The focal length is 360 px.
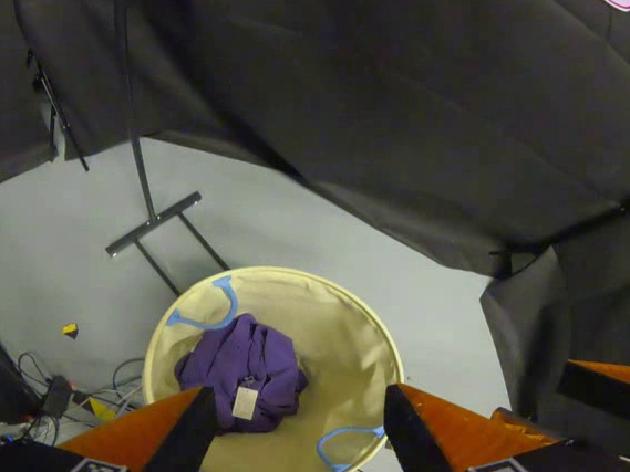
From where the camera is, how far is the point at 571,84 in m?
0.46

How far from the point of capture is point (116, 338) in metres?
0.72

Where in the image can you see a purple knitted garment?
[246,370]

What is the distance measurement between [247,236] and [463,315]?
697 mm

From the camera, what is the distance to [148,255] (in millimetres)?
833

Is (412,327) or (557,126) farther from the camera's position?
(412,327)

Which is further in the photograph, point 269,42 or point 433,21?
point 269,42

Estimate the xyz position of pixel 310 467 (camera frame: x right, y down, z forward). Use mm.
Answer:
(-2, 315, 341)

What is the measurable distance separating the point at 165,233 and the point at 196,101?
40.7 centimetres

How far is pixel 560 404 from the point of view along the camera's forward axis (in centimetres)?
62.9

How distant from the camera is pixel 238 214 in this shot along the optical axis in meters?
0.97

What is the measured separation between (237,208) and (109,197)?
1.259 ft

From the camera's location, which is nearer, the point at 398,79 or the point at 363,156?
the point at 398,79

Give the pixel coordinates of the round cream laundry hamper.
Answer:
(358, 347)

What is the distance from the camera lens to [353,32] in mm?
534

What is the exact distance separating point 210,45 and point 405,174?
56.0cm

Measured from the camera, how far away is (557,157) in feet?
1.98

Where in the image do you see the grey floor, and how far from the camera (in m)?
[59, 259], 0.773 m

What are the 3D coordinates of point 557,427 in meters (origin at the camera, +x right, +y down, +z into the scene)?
(0.629, 0.559, 0.621)

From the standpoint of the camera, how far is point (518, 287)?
974 millimetres
